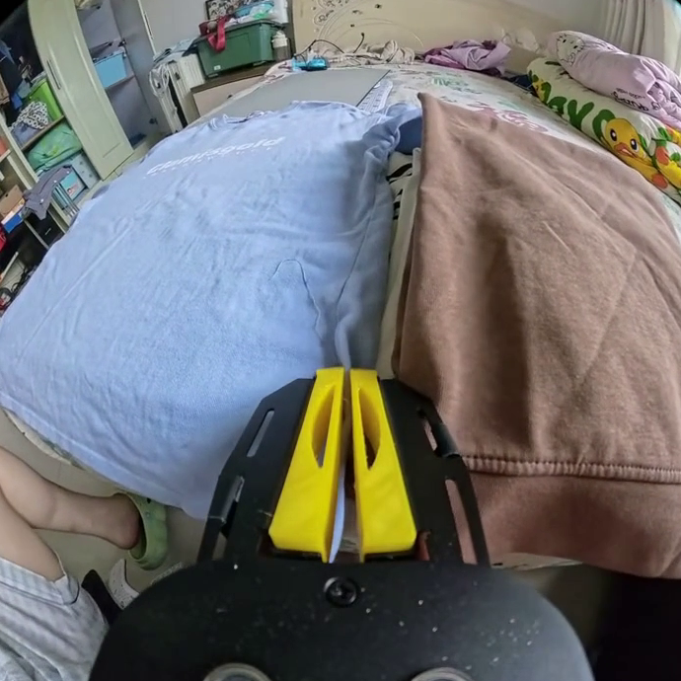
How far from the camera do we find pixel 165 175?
1.936 ft

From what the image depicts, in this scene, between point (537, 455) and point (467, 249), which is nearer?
point (537, 455)

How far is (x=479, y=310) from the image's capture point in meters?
0.198

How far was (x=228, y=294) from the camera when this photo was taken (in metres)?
0.316

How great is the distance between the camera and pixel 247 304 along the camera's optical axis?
1.006 ft

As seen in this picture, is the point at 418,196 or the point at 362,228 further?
the point at 362,228

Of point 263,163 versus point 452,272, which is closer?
point 452,272

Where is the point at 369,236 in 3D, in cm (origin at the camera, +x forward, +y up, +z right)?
(33.1, 12.9, 3.5)

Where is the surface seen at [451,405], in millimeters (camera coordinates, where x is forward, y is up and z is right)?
(168, -41, 73)

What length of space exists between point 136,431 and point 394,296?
0.319m

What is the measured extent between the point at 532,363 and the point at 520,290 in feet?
0.206

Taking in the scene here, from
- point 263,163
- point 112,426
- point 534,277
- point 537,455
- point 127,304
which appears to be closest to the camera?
point 537,455

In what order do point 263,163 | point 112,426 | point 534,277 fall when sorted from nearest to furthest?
point 534,277
point 112,426
point 263,163

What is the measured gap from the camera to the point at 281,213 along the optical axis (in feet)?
1.310

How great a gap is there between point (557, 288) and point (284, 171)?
1.634 feet

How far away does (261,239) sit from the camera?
1.208 feet

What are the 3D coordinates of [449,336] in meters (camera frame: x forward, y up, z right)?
(0.190, 0.004, 0.078)

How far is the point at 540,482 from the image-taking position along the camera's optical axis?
13.6cm

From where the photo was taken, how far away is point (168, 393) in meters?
0.253

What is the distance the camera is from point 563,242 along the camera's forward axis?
201 millimetres

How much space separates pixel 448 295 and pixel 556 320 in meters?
0.086

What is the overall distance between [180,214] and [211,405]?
39.2 centimetres

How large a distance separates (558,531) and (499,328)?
163 millimetres
